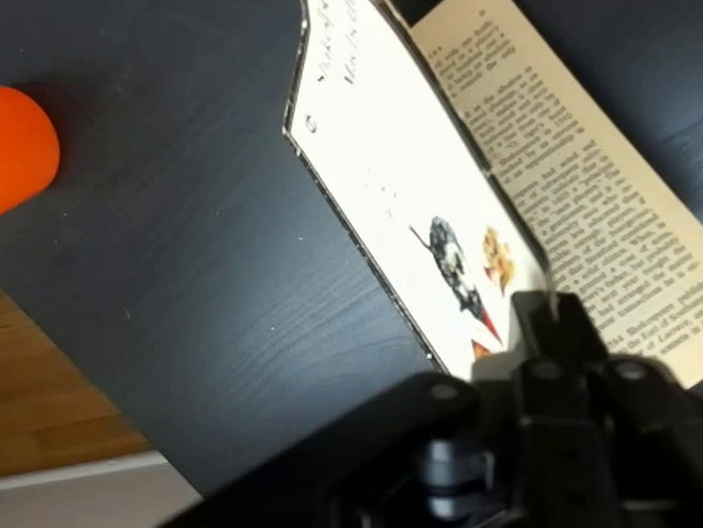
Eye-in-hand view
### the depth at the surface at (109, 409)?
[A] 106.2cm [B] 375.0cm [C] 199.6cm [D] 56.5cm
A

### Estimate how far from the lens the surface at (605, 83) is.
[A] 65.1cm [B] 44.3cm [C] 30.1cm
C

### For this image, determine the depth of the surface at (469, 399).
[A] 20.6cm [B] 6.9cm [C] 11.9cm [D] 35.6cm
C

### So how far away from us is the surface at (236, 45) in this picture?
[A] 51.4cm [B] 34.6cm
B

### Please tell me the depth of the surface at (259, 491) as seen from the camera.
[A] 9.6cm [B] 5.1cm
A

### If you measured straight from the surface at (109, 409) to the surface at (211, 445) with a ruler, what would you get?
[A] 68.9cm [B] 32.0cm [C] 14.9cm
A

### What depth does the camera see the surface at (39, 246) at?
[A] 17.8cm [B] 42.0cm [C] 27.3cm
B

